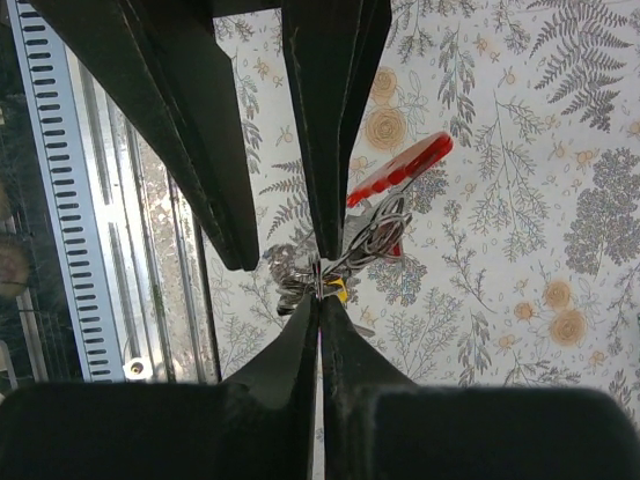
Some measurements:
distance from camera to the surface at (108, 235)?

42.2 centimetres

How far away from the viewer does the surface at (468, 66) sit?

41.6 centimetres

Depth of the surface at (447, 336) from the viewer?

46.8 centimetres

